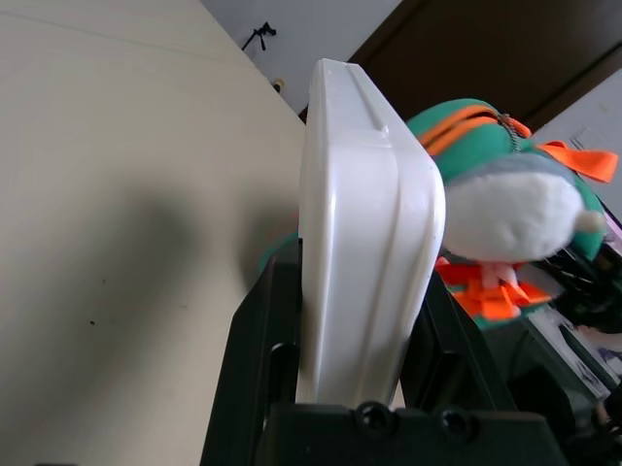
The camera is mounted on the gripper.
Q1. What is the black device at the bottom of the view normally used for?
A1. Gripping and holding objects

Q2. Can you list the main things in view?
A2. A black gripper, a white plastic object, a green, white and orange plush toy, a pale tabletop and a dark brown panel

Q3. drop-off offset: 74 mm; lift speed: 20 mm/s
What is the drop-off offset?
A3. The drop-off offset is 74 mm.

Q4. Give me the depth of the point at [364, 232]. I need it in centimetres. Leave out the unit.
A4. 7.8

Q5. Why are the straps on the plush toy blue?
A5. They aren't blue; they're orange.

